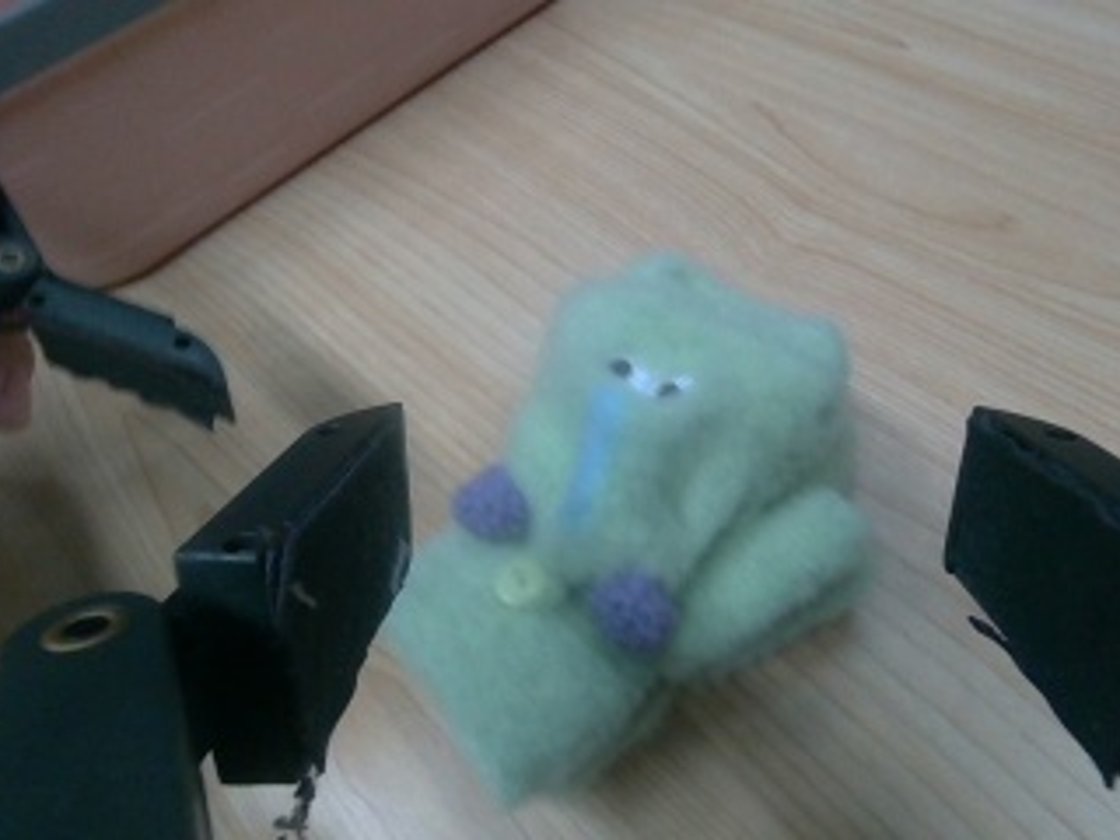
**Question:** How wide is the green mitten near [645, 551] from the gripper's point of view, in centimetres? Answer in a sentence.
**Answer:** The green mitten near [645, 551] measures 7.4cm across.

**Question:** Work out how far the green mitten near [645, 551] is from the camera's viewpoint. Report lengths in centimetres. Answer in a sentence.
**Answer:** The green mitten near [645, 551] has a depth from the camera of 14.5cm.

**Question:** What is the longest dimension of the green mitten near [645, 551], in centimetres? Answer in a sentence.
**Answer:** The true length of the green mitten near [645, 551], not its pixel size, is 10.8cm.

